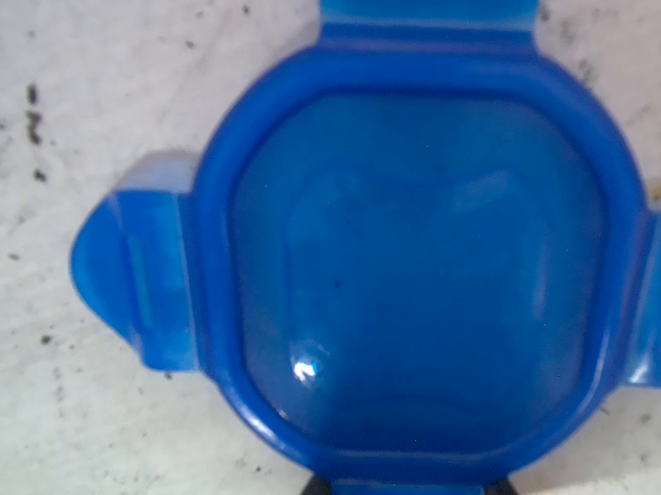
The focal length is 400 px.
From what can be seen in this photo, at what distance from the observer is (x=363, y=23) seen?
6.7cm

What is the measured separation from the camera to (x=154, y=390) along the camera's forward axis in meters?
0.10

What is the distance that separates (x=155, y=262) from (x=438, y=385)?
0.198 feet

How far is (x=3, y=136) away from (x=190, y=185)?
0.04m

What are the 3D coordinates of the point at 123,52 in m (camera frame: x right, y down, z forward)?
(-0.036, -0.033, 0.081)

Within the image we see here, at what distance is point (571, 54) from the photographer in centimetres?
6.6

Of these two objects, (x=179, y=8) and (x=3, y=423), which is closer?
(x=179, y=8)

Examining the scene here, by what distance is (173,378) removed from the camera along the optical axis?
9.9 centimetres

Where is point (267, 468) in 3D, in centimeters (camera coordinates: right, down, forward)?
(-1.5, 5.2, 10.2)

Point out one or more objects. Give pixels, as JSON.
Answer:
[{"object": "blue four-tabbed lid", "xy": [416, 269]}]

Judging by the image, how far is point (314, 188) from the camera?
0.08m

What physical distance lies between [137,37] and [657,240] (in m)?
0.10

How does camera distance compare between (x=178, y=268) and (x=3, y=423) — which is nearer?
(x=178, y=268)

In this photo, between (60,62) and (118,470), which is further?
(118,470)

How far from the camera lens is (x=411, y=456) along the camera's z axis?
0.09m

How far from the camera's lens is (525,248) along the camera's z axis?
0.233 ft

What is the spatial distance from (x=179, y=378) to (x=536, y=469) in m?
0.09

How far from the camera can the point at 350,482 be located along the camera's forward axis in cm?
8.9
